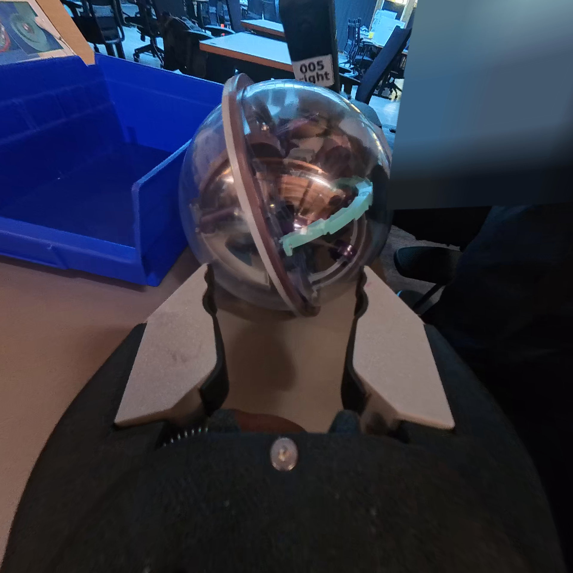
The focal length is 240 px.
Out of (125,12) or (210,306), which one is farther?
(125,12)

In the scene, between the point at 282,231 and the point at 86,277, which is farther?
the point at 86,277

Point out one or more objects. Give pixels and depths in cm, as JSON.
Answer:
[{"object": "blue bin", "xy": [77, 170], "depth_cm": 31.1}, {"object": "maze ball", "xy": [279, 192], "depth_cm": 11.7}, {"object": "tan table", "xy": [46, 325], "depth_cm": 18.1}]

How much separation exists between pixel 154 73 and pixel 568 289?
0.504 m

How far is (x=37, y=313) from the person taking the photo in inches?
7.31

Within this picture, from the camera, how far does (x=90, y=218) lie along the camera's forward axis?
26.1cm

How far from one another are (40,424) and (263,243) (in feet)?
0.572

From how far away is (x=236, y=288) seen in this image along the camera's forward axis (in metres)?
0.138

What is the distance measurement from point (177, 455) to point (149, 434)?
1.2 cm

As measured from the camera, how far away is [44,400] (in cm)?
15.1

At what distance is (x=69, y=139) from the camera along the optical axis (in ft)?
0.977

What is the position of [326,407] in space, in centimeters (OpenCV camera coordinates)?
(3.0, 8.9, 17.8)

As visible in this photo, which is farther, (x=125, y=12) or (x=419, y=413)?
(x=125, y=12)

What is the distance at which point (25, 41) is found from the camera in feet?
0.928

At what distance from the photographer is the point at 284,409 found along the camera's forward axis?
0.172 meters

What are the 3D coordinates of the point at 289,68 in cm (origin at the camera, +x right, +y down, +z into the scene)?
(2.0, -127.1, 140.0)

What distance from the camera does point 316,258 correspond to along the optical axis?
0.123 meters

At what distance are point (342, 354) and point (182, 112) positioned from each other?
0.394 m
